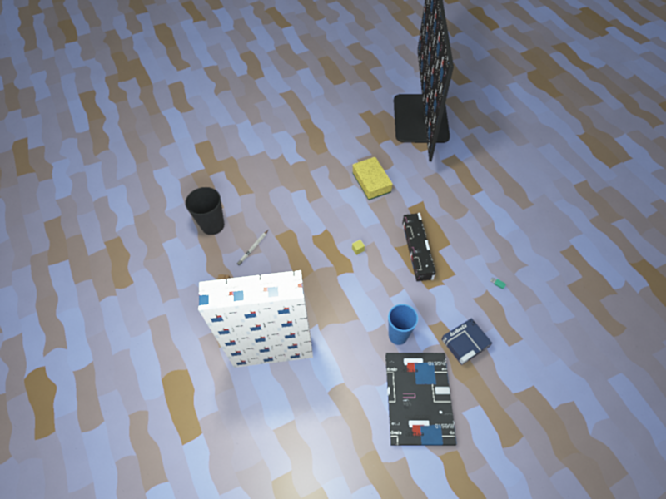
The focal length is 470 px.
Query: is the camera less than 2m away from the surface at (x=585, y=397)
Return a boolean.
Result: true
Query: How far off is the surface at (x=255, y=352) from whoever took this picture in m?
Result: approx. 1.03m
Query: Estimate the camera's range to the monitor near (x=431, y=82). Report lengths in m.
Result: approx. 1.31m
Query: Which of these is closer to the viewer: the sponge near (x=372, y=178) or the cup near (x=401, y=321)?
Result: the cup
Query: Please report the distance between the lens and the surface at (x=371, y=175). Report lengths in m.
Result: approx. 1.35m
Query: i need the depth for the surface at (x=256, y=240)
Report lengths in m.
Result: approx. 1.28m
